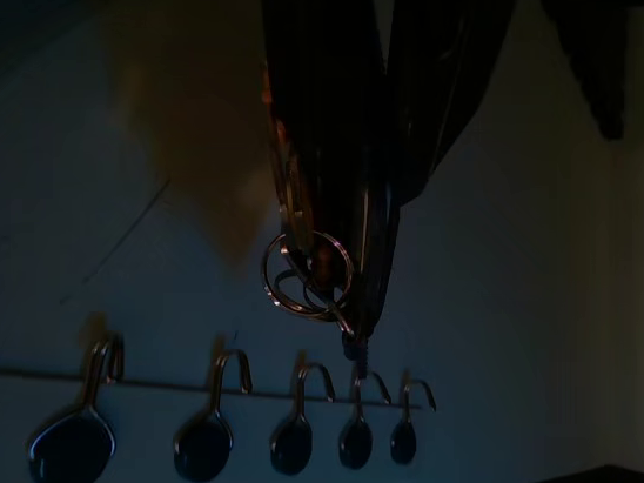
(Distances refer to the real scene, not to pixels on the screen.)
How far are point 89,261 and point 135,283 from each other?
1.7cm

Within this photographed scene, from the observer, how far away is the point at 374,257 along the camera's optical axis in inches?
3.43

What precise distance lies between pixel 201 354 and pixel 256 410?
0.119 ft

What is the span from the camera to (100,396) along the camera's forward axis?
0.145m

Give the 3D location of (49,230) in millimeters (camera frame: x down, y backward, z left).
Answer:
(-3, -140, 82)

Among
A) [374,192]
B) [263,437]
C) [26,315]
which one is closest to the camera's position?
[374,192]

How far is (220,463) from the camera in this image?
173mm

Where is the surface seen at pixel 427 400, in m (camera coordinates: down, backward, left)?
(0.096, -0.278, -0.064)

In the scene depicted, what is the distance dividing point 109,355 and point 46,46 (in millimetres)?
97

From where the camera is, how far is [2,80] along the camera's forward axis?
13.4cm

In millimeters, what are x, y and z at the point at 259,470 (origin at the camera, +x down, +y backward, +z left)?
(94, -186, 26)

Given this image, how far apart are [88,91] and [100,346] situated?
8.2 cm

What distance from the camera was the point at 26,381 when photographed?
0.131m

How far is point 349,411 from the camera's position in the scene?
0.752ft

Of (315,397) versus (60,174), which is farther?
(315,397)

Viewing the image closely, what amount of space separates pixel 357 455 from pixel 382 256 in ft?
0.577

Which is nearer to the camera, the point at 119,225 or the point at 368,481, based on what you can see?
the point at 119,225

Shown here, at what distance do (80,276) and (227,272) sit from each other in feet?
0.179

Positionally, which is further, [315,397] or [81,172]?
[315,397]

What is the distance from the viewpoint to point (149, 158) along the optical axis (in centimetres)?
16.6

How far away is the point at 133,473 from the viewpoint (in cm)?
15.0

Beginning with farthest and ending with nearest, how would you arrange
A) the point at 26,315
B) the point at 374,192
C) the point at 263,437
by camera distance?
the point at 263,437 > the point at 26,315 > the point at 374,192

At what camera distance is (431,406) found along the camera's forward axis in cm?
27.9
